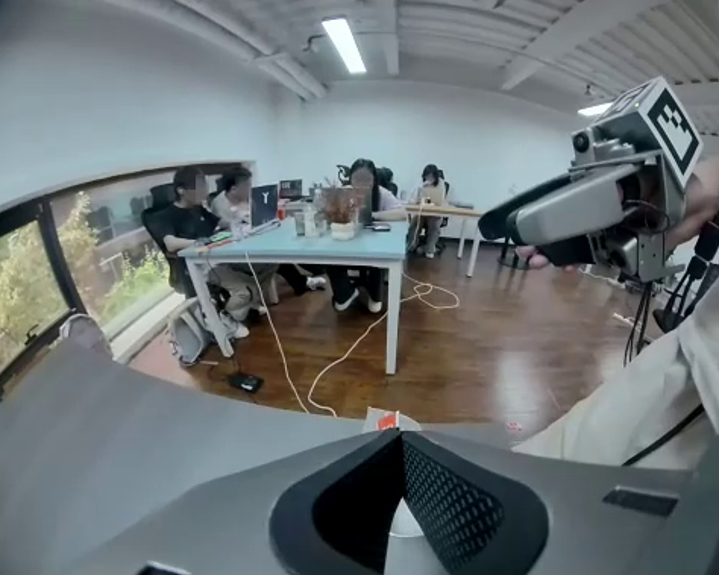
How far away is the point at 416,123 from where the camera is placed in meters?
3.234

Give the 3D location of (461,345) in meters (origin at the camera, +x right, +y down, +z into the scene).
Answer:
(0.708, 0.399, 1.451)

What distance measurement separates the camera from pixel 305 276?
7.313ft

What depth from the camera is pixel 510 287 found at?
225.4 centimetres

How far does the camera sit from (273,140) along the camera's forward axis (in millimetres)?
3384

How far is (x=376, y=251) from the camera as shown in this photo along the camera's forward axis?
926mm

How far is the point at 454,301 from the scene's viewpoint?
2.008m

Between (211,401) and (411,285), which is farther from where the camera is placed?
(411,285)

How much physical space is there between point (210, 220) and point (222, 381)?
1.165m

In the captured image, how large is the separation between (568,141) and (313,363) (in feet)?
16.508

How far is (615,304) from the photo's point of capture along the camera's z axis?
1.877 metres

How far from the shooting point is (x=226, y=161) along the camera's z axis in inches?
100.65

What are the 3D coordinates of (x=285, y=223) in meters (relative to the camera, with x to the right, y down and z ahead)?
(-0.482, -0.415, 1.490)

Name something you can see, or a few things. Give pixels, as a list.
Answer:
- cup [378, 424]

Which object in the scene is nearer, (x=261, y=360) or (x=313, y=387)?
(x=313, y=387)

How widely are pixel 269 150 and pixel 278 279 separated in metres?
2.287

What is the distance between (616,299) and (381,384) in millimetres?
3537

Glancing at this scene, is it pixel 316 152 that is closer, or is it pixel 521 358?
pixel 521 358
